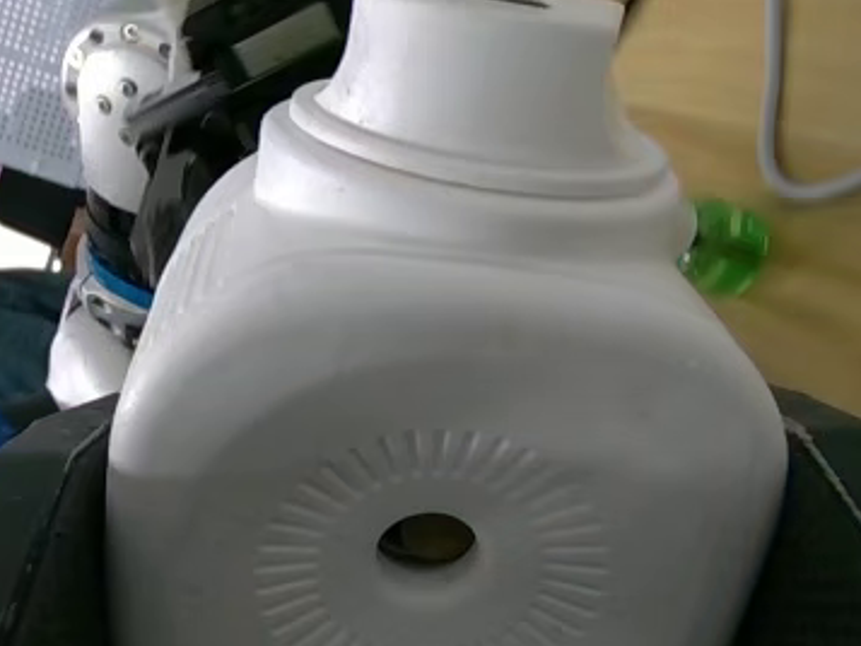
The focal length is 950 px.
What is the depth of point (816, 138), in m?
0.426
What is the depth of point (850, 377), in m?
0.380
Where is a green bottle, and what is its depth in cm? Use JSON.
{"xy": [729, 247], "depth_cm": 42.3}
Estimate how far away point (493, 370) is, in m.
0.072
